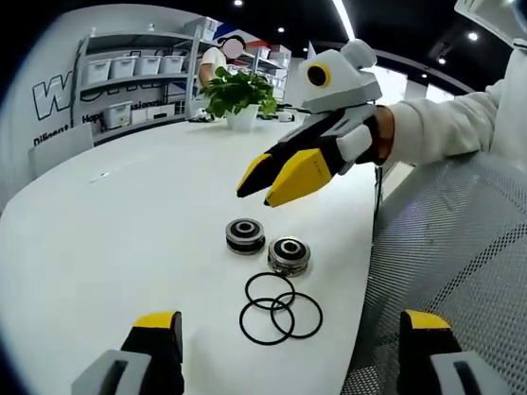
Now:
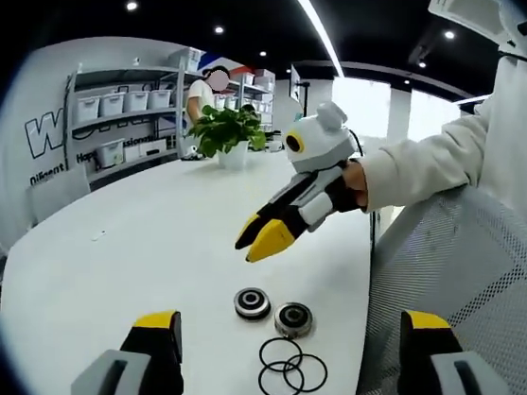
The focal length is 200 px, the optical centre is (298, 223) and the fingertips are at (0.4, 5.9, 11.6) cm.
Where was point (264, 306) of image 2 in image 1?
[258, 236]
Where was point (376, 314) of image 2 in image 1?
[374, 282]
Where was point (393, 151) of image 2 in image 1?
[417, 106]
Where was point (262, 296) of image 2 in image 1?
[257, 227]
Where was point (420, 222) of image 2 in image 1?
[428, 184]
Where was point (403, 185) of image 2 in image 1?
[426, 141]
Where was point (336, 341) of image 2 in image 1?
[334, 292]
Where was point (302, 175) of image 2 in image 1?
[320, 115]
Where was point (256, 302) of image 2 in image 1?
[250, 231]
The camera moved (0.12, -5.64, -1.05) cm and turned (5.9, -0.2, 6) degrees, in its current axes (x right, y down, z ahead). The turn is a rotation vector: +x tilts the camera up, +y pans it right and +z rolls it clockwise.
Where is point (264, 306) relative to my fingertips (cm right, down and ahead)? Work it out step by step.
Same point in image 1: (258, 236)
Lens distortion: too large to triangulate
Depth by eye ≈ 21.5 cm
Right of the camera ≈ -4.0 cm
Down from the camera ≈ 9.6 cm
Offset = (right, down, depth) - fingertips = (-4.0, 9.6, 21.5) - (0.4, 5.9, 11.6) = (-4.4, 3.7, 9.9) cm
Between the fingers? no
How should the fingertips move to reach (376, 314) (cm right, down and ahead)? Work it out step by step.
Same point in image 1: (374, 282)
Lens distortion: too large to triangulate
Depth by eye ≈ 26.5 cm
Right of the camera ≈ 11.7 cm
Down from the camera ≈ 13.7 cm
Offset = (right, down, depth) - fingertips = (11.7, 13.7, 26.5) - (0.4, 5.9, 11.6) = (11.3, 7.8, 14.9) cm
Between the fingers? no
